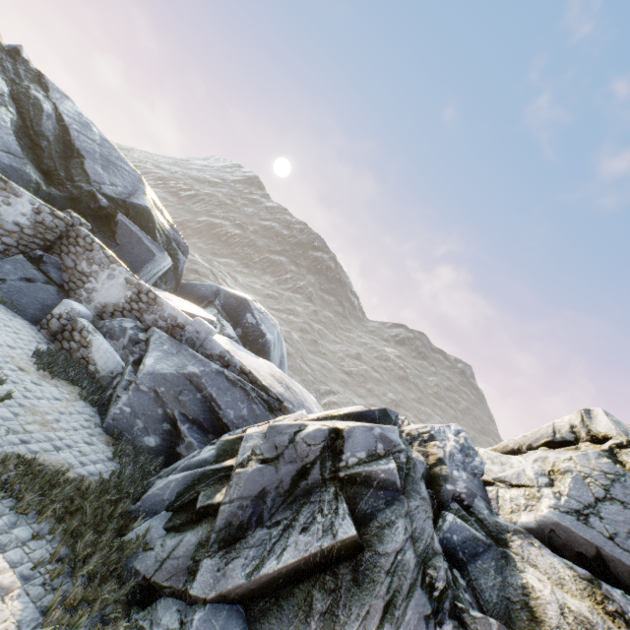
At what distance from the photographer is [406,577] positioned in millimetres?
4059

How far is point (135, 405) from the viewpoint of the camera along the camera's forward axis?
7824 millimetres

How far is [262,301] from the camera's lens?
62.4 meters

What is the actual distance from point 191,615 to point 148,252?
525 inches

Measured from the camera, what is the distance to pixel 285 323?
2311 inches

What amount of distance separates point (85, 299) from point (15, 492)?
753 centimetres

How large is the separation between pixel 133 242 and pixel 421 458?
552 inches

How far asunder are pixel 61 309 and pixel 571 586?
1273 centimetres

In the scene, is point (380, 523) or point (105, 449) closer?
point (380, 523)

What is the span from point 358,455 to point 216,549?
2.62m

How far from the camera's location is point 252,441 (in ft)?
19.8

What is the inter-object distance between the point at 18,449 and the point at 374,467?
6.03 meters

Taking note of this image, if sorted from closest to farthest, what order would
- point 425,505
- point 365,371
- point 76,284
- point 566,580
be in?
point 566,580
point 425,505
point 76,284
point 365,371

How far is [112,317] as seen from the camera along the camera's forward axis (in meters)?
10.4

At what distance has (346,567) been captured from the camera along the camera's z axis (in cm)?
435

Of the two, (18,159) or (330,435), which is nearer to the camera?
(330,435)

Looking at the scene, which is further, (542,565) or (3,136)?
(3,136)

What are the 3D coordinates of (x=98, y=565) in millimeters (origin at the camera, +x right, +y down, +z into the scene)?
(-2963, 3436, 4320)

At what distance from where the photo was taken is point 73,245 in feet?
36.1

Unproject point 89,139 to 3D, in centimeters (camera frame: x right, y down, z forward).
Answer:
(-1081, -841, 1508)

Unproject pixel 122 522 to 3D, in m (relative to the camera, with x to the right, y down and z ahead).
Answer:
(-3.21, 3.46, 5.26)

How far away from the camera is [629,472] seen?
4797 mm

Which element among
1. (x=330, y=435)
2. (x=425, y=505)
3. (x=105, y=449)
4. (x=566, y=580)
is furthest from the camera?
(x=105, y=449)
